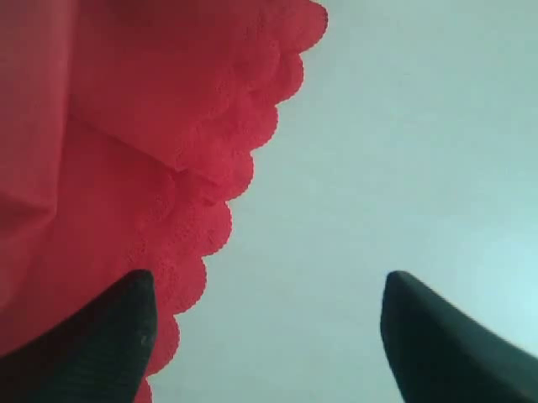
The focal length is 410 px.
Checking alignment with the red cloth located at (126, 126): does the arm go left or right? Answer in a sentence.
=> Measured against the claw, the red cloth located at (126, 126) lies left.
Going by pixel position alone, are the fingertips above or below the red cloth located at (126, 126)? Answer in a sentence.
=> In the photo, the fingertips are below the red cloth located at (126, 126).
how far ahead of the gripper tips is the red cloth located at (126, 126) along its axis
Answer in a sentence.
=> The fingertips would come level with the red cloth located at (126, 126) after a forward move of 13.8 centimetres.
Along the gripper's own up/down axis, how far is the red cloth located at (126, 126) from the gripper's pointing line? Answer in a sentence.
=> Looking through the wrist camera, the vertical separation between the gripper's forward line and the red cloth located at (126, 126) is 2.2 centimetres up.
